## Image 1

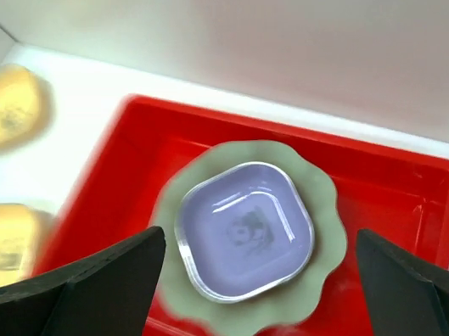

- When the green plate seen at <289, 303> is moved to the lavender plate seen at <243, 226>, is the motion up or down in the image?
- Up
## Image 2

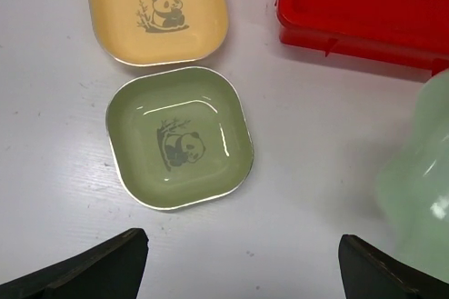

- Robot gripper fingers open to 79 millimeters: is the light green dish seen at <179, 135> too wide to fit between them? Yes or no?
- Yes
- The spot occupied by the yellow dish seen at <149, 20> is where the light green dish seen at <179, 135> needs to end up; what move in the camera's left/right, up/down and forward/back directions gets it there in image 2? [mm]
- Left: 35 millimeters, up: 133 millimeters, back: 0 millimeters
